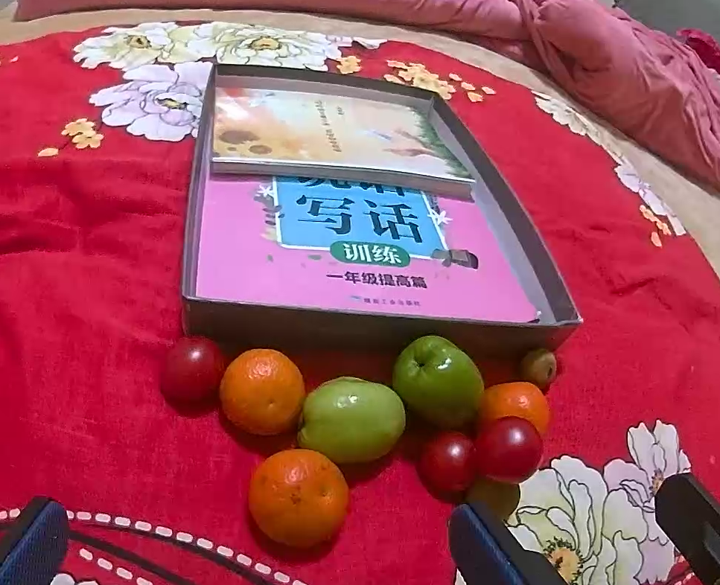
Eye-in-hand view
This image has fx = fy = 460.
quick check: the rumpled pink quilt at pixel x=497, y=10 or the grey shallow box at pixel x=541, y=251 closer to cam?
the grey shallow box

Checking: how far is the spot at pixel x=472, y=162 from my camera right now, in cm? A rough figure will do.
38 cm

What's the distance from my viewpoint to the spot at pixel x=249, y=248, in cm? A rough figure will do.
26 cm

